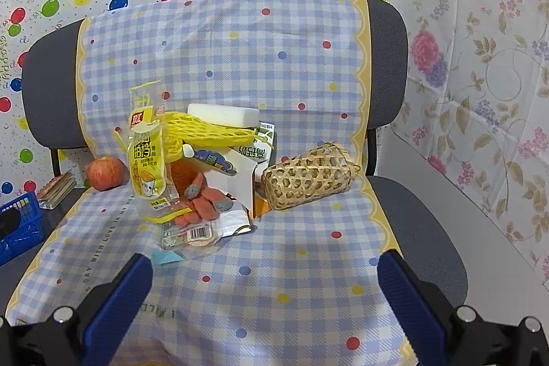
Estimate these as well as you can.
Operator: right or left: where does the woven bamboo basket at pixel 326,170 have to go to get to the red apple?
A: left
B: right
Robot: A
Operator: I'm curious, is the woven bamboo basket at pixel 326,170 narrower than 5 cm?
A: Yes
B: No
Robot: B
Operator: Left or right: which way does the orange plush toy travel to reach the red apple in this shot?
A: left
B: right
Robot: A
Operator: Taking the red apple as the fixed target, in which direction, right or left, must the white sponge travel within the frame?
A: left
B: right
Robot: A
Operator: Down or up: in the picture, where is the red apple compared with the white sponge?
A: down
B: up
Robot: A
